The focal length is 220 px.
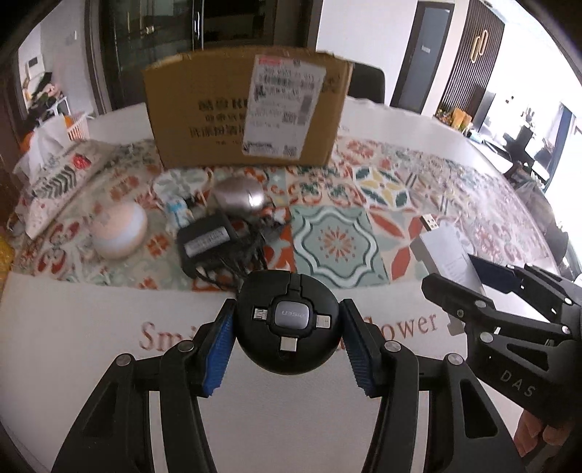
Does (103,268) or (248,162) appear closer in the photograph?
(103,268)

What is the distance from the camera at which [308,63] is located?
0.172m

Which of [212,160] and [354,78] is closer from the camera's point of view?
[212,160]

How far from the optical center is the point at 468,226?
0.274 m

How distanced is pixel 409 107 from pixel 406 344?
4.123 metres

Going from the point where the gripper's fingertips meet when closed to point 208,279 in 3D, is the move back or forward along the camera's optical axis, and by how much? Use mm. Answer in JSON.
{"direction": "forward", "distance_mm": 46}

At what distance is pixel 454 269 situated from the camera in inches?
4.96

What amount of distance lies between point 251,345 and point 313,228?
0.527 ft

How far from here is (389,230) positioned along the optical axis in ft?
0.805

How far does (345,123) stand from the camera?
41.4 centimetres

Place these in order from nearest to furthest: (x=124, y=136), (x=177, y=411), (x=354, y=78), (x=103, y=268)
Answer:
(x=177, y=411) < (x=103, y=268) < (x=124, y=136) < (x=354, y=78)

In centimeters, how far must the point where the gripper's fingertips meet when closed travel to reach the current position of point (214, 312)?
7.7

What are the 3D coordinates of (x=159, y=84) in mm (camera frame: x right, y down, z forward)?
(-142, -179, 167)

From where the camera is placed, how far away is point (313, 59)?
0.554 ft

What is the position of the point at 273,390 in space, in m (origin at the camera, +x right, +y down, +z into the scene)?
(-0.011, 0.108, 0.144)

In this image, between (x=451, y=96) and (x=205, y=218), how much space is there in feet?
10.076

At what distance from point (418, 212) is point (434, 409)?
278 millimetres

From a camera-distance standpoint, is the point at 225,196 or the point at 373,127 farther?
the point at 373,127

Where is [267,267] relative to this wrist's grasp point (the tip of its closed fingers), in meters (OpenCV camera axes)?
(-0.019, -0.016, 0.073)

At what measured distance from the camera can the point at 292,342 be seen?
0.306 ft

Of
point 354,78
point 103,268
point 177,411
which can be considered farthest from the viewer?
point 354,78

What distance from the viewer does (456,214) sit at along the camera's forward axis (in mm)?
284

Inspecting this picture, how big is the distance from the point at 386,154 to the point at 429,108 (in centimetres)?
280.5

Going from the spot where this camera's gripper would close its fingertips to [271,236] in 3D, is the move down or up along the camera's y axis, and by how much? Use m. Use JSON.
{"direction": "up", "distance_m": 0.045}

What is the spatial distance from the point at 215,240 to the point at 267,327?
10.2 centimetres

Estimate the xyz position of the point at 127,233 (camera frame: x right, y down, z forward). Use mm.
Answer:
(-158, -14, 179)

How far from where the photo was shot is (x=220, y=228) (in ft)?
0.600
